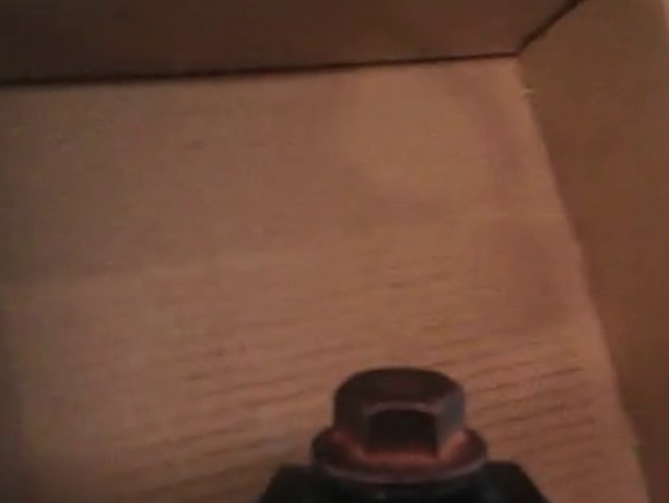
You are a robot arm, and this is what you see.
Comparing the point at (408, 350) with the point at (21, 484), the nearer to the camera is the point at (21, 484).
Of the point at (574, 71) and the point at (247, 494), the one sitting further away is the point at (574, 71).
Between the point at (398, 213) and the point at (56, 270), the greater distance from the camera belongs to the point at (398, 213).
In the real scene, the point at (408, 350) and the box floor located at (216, 251) are separated by 50 mm, point to point.
Looking through the camera, the box floor located at (216, 251) is about 214 mm away.
The point at (530, 243) has a depth from the camera of 243 mm.
